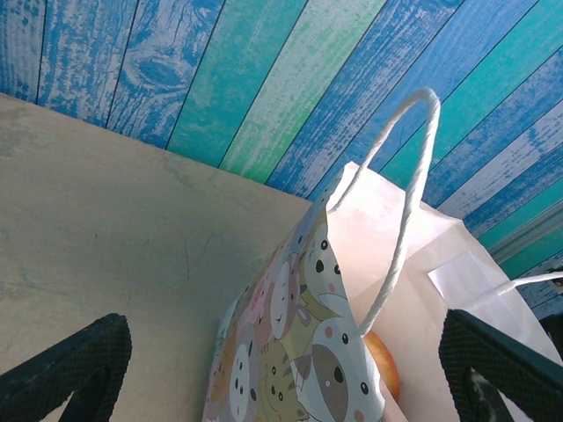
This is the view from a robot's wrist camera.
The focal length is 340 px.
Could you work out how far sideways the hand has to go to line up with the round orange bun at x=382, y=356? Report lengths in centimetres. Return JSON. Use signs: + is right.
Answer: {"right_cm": 8.1}
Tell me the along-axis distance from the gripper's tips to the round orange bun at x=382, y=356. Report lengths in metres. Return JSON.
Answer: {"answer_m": 0.128}
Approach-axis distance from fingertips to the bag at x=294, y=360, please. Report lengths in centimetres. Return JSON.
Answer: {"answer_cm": 5.7}
